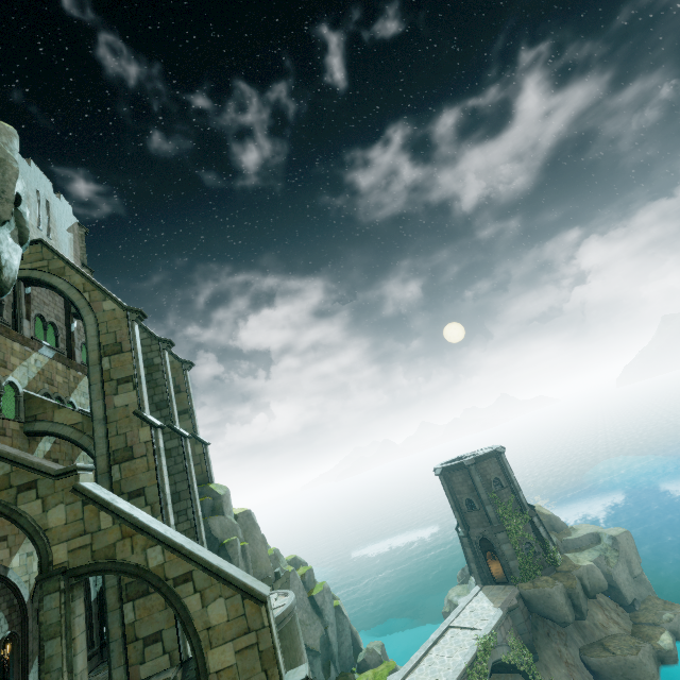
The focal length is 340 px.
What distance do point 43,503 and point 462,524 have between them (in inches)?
1218

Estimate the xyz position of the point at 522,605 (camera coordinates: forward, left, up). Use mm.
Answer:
(25719, -13784, -20053)

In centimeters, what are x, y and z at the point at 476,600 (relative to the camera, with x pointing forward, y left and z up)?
(2700, -1084, -2071)

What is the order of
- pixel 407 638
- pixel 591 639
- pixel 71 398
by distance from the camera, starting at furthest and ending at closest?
pixel 407 638
pixel 591 639
pixel 71 398

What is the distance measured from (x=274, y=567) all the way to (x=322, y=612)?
4.90m

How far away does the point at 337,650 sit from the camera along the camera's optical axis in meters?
24.0

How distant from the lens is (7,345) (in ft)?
52.3

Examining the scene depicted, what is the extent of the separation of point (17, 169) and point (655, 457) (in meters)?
109

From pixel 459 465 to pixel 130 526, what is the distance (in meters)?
27.5

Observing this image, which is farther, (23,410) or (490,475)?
(490,475)

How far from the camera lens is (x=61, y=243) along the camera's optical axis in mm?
25766

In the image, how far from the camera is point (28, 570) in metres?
13.8

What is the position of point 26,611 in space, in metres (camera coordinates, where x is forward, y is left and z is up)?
(13.12, 12.11, -10.47)

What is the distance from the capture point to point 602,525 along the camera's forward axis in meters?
66.5

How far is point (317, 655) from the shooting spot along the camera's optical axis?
2223cm

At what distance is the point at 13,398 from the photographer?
15.6m

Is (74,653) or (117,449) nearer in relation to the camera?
(74,653)

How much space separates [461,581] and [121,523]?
34.8 m

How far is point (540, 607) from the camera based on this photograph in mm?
24953

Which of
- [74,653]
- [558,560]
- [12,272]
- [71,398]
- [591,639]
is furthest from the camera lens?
[558,560]

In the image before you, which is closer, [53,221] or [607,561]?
[53,221]

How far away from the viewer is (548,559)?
2808 centimetres

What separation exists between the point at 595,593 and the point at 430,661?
1454 cm
